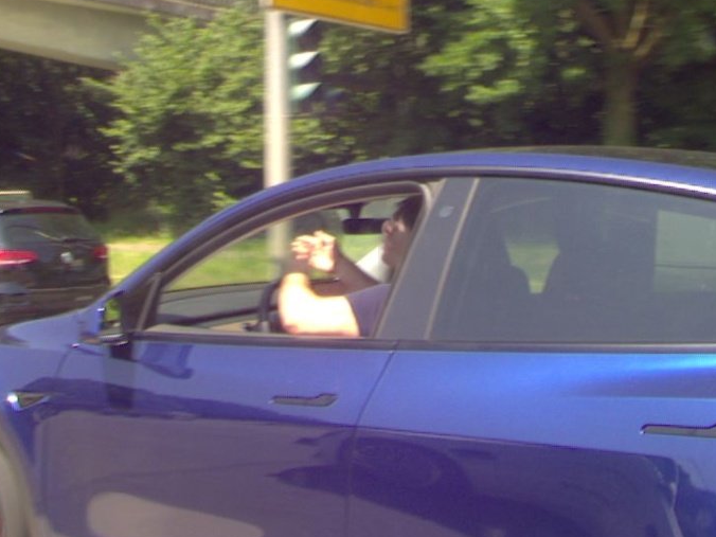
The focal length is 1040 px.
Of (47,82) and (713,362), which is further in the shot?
(47,82)

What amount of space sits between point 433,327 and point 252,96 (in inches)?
768

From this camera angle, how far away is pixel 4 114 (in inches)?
1376

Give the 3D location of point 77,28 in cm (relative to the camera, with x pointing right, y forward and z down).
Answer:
(-643, 2328, -531)

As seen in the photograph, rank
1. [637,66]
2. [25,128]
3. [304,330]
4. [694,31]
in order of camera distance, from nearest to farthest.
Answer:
[304,330], [694,31], [637,66], [25,128]

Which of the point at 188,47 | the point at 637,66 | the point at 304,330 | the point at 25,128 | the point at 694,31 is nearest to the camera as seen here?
the point at 304,330

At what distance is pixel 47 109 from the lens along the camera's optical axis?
35.9m

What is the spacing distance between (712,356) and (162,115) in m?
19.7

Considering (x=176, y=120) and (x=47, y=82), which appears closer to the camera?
(x=176, y=120)

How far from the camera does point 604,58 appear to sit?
22.8 meters

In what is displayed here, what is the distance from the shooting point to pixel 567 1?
16.5m

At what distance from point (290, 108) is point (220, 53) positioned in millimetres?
10076

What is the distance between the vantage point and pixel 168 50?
22.4 meters

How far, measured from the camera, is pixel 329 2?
13452 mm

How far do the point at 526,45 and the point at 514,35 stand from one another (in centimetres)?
35

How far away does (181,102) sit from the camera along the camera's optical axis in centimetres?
2184

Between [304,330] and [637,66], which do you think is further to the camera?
[637,66]

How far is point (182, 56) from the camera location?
22027mm

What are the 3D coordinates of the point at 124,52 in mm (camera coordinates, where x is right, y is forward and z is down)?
(-5519, 24009, -4889)

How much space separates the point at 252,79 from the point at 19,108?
57.1ft

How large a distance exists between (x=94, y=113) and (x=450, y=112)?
22378 mm

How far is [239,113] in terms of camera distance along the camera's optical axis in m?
22.1

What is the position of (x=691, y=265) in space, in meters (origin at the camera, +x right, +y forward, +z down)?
(1.18, 3.75, -0.02)
